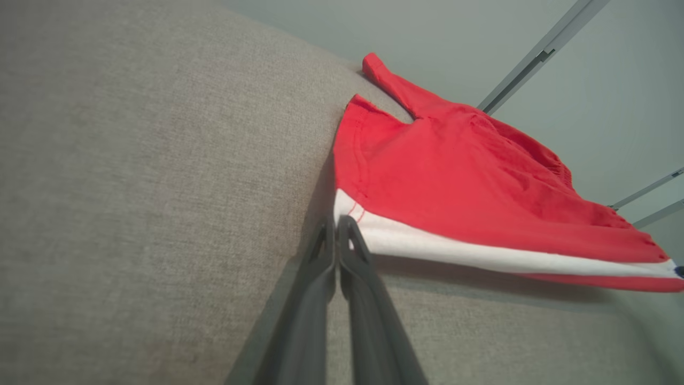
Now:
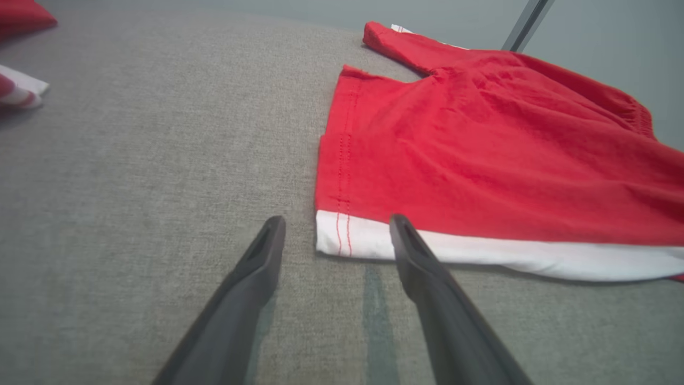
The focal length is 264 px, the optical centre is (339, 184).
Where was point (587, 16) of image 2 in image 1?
[556, 92]
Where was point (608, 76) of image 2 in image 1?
[557, 145]
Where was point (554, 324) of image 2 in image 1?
out of view
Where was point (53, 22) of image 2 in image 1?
out of view
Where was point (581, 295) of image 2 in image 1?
out of view
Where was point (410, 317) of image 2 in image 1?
out of view
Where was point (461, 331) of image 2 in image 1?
on the gripper
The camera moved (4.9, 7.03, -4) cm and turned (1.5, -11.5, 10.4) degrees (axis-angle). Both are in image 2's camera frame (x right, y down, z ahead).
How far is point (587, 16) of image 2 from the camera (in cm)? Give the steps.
In image 1: (556, 92)
Lens distortion: too large to triangulate
Depth ≈ 62.7 cm
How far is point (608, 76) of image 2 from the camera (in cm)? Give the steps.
In image 1: (557, 145)
Lens distortion: too large to triangulate
Depth ≈ 76.1 cm
